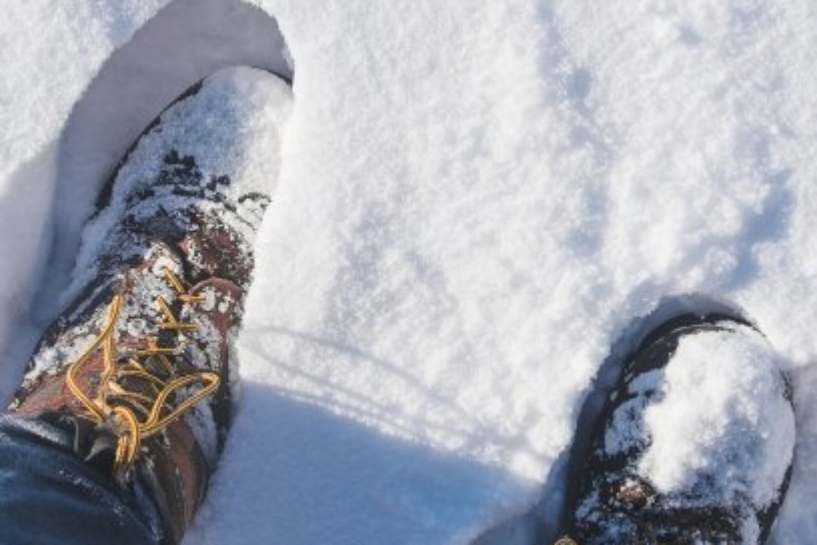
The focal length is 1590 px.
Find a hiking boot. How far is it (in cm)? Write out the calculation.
Location: (165, 293)
Opposite edges: (117, 481), (229, 69)
Span in the image = sqrt((229 - 117)^2 + (481 - 69)^2) = 427 px
Physical span: about 16.0 cm
Depth = focal length * physical span / span in the image = 1590 * 16.0 / 427 = 59.6 cm
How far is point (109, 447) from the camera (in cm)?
53.3
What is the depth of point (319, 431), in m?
0.573
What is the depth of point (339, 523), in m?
0.567
